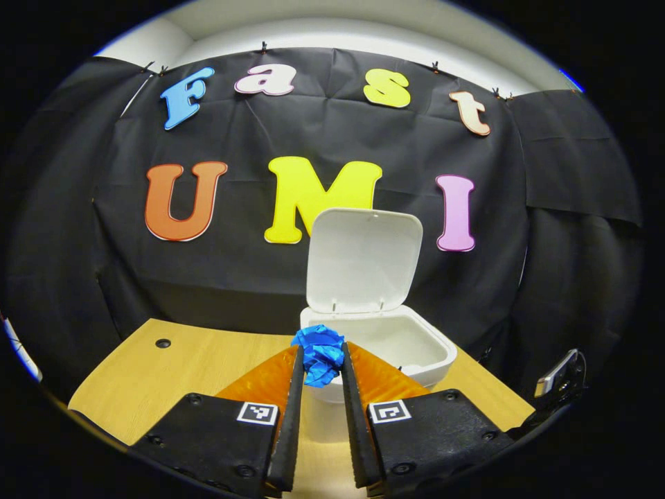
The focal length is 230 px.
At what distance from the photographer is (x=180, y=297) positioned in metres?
0.59

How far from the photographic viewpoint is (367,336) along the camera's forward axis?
384mm

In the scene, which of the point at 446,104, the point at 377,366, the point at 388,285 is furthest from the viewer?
the point at 446,104

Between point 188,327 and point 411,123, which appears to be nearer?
point 188,327

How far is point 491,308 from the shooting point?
75.3 cm

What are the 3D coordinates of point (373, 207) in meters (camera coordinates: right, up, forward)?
(0.128, 0.147, 0.658)

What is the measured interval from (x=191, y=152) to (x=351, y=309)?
28.84 inches

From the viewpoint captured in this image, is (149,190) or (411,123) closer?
(149,190)

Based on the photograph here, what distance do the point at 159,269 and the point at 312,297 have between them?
0.59 metres

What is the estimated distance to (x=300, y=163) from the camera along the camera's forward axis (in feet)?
2.03

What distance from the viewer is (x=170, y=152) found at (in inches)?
21.33

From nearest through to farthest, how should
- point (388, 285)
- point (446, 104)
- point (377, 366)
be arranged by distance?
point (377, 366) → point (388, 285) → point (446, 104)

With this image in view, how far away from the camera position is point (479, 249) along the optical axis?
0.73 metres

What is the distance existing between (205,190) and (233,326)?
51.0 centimetres

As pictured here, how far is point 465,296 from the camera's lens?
745 mm

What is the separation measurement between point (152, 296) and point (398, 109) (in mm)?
1191

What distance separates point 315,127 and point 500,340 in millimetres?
1368

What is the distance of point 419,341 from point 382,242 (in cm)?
20.0

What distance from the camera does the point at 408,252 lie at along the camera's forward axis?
34.9 cm

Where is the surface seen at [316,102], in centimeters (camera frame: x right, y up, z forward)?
(-5.2, 58.8, 61.1)

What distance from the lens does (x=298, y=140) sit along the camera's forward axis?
2.026 feet

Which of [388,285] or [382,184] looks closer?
[388,285]

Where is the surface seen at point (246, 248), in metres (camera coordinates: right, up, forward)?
(-0.258, 0.004, 0.625)
